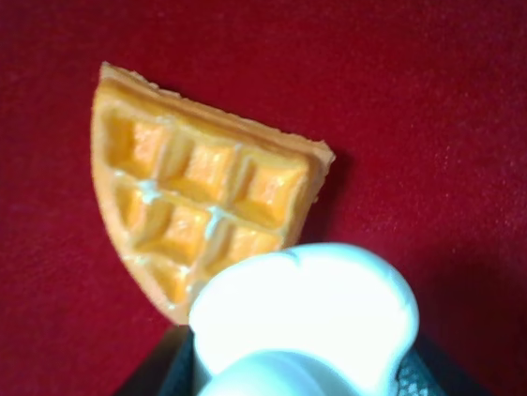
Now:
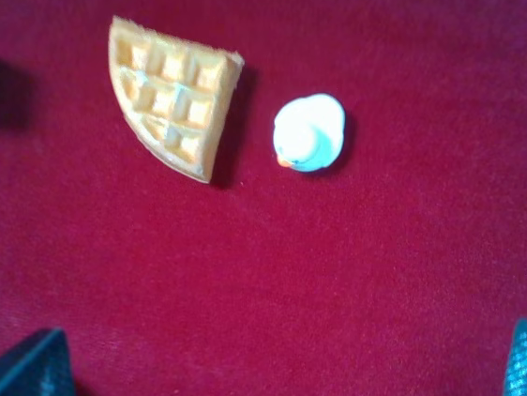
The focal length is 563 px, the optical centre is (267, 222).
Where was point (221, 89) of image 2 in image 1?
[294, 216]
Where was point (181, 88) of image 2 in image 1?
[222, 216]
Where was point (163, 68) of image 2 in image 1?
[189, 165]
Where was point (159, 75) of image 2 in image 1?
[182, 185]
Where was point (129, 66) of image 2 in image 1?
[129, 166]
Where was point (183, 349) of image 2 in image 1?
out of view
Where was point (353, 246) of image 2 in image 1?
out of view
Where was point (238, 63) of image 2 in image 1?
[325, 161]
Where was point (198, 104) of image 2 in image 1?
[249, 236]
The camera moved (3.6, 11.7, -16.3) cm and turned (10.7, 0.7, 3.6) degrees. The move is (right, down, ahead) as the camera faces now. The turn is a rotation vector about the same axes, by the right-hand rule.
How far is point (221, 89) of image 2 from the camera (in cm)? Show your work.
Match in image 1: (294, 216)
Lens distortion: small
With the camera's turn undone = (294, 216) rotated by (-10.7, -0.7, -3.6) degrees = (290, 321)
Disparity in y = 321 - 89 = 232 px
Pixels from centre = 321 - 222 = 99 px
Depth = (focal length * move down - pixels from centre * move ahead) / disparity = (563 * 11.7 - 99 * (-16.3)) / 232 = (6587.1 - (-1613.7)) / 232 = 8200.8 / 232 = 35.3 cm
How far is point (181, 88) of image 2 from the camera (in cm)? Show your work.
Match in image 1: (222, 216)
Lens distortion: small
With the camera's turn undone = (222, 216) rotated by (-10.7, -0.7, -3.6) degrees = (217, 325)
Disparity in y = 325 - 88 = 237 px
Pixels from centre = 325 - 222 = 103 px
Depth = (focal length * move down - pixels from centre * move ahead) / disparity = (563 * 11.7 - 103 * (-16.3)) / 237 = (6587.1 - (-1678.9)) / 237 = 8266 / 237 = 34.9 cm
